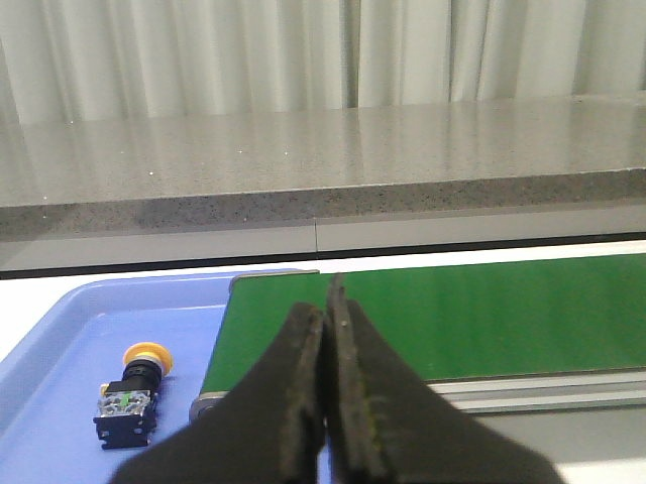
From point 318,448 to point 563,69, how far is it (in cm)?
127.3

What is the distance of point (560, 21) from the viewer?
1117 mm

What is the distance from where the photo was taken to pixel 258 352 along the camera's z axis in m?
0.344

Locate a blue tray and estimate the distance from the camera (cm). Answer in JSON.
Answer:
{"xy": [61, 332], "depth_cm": 47.0}

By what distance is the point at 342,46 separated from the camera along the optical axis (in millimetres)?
1130

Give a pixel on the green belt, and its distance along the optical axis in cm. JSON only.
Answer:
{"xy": [483, 314], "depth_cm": 36.7}

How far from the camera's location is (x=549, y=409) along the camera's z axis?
0.343m

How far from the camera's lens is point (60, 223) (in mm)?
596

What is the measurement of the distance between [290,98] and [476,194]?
0.688 m

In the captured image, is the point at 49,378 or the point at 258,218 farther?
the point at 258,218

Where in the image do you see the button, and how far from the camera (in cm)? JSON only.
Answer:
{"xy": [130, 394], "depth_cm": 36.5}

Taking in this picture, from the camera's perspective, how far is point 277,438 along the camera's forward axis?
0.062m

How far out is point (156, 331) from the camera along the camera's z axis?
1.612 feet

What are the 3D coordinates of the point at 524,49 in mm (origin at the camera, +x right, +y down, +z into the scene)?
(462, -391, 1149)

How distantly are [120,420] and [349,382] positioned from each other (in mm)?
325

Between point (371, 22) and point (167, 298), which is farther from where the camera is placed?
point (371, 22)

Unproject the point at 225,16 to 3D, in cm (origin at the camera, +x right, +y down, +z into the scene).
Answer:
(-21.4, -44.3, 108.6)

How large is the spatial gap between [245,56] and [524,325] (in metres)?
0.951

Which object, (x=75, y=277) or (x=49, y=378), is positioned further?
(x=75, y=277)

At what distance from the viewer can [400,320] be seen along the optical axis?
1.206 feet
